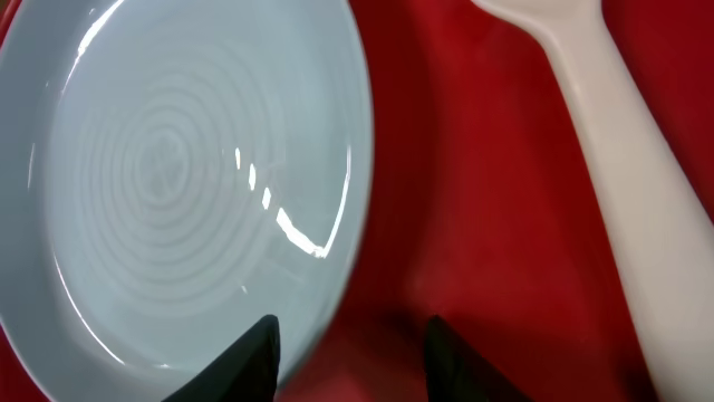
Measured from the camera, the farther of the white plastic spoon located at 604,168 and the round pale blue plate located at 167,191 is the round pale blue plate.
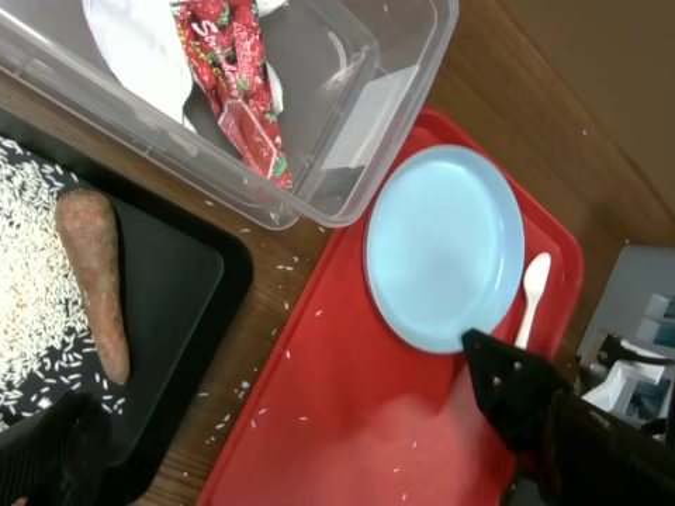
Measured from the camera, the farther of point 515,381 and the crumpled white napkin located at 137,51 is point 515,381.
